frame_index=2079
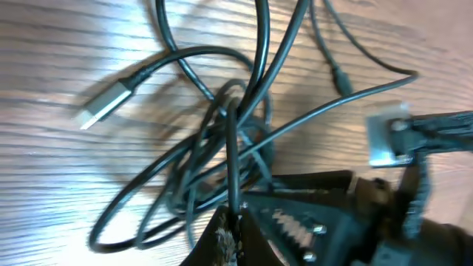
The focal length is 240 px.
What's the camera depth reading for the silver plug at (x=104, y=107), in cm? Approximately 13.9 cm.
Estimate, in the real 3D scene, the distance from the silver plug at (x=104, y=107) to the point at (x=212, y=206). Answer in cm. Approximately 10.1 cm.
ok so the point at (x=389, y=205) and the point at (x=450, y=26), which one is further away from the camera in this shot The point at (x=450, y=26).
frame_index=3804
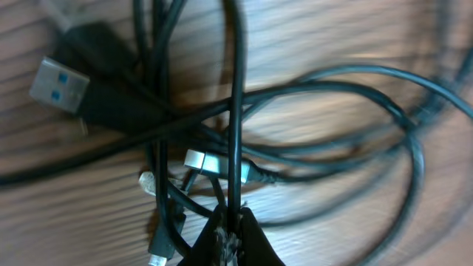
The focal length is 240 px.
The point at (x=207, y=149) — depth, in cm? Approximately 10.7 cm.
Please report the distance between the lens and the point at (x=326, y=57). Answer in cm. Approximately 10.7 cm.
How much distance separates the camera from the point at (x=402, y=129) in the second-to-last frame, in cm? Approximately 13.8 cm.
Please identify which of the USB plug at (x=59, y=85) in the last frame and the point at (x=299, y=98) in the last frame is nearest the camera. The USB plug at (x=59, y=85) in the last frame.
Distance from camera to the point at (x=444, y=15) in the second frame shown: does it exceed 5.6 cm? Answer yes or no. Yes.
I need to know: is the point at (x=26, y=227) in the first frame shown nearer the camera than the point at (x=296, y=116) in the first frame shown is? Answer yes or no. Yes.
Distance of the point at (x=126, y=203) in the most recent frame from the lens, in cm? Approximately 11.3 cm.
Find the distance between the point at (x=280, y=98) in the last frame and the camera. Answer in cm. Approximately 10.9 cm.
